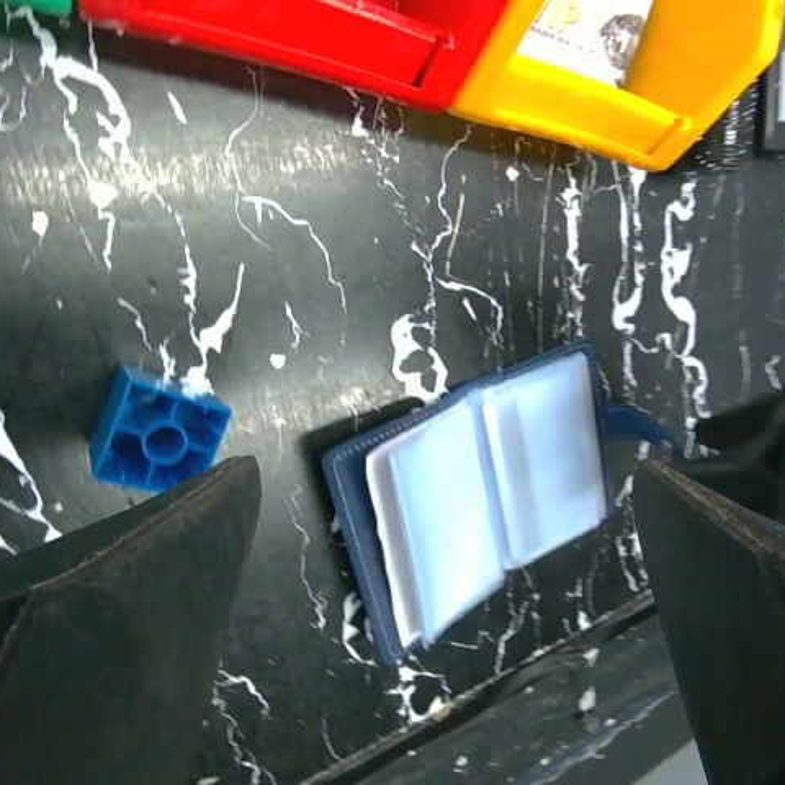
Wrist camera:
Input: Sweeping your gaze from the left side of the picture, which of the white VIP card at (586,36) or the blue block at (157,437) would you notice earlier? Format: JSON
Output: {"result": "the blue block"}
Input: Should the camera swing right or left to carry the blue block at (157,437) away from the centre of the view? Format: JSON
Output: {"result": "right"}
